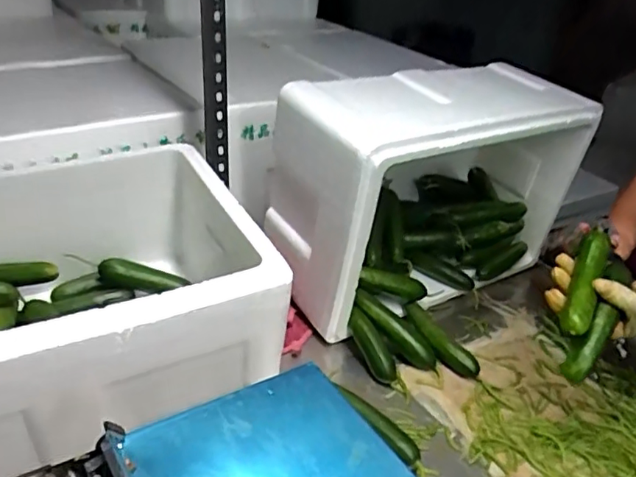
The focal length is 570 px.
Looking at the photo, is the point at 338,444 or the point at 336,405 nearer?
the point at 338,444

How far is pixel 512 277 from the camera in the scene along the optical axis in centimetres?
95.9

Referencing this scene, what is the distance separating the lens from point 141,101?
3.315 feet

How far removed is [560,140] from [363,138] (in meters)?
0.340

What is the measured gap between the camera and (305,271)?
2.482 feet

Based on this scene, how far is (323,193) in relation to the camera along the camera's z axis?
67.7 centimetres

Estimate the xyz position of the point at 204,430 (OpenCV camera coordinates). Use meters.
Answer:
(-0.085, 0.143, 0.426)

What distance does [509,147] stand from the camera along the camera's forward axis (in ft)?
2.899

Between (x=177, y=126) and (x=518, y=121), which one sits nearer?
(x=518, y=121)

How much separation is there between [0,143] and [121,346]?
35.6cm

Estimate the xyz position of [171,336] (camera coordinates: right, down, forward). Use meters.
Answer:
(-0.133, 0.089, 0.518)

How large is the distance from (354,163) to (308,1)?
3.914 ft

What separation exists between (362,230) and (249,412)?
277 millimetres

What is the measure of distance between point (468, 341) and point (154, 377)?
1.491ft

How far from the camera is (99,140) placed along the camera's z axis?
76.0cm

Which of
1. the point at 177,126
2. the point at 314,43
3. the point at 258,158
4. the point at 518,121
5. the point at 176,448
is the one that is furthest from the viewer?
the point at 314,43

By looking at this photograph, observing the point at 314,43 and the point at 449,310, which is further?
the point at 314,43

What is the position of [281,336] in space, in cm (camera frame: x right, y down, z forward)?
(-3.8, 10.2, 59.1)

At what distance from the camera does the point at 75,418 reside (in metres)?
0.512

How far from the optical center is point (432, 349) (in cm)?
75.9

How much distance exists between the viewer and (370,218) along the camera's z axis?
0.654 metres

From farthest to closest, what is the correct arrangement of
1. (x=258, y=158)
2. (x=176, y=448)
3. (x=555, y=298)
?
1. (x=258, y=158)
2. (x=555, y=298)
3. (x=176, y=448)

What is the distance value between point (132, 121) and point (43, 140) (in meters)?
0.115
